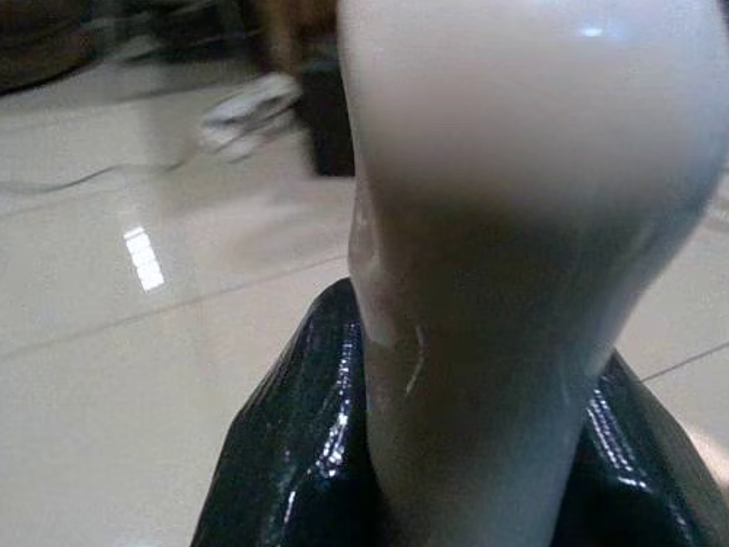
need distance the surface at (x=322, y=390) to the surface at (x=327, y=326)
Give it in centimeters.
0.9 cm.
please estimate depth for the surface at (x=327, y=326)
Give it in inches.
2.7 in.
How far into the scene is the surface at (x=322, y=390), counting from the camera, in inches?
2.4 in.
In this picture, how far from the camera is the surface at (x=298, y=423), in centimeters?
5.9 cm.
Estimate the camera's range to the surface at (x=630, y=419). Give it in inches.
2.4 in.
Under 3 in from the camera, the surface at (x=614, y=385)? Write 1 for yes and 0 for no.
1
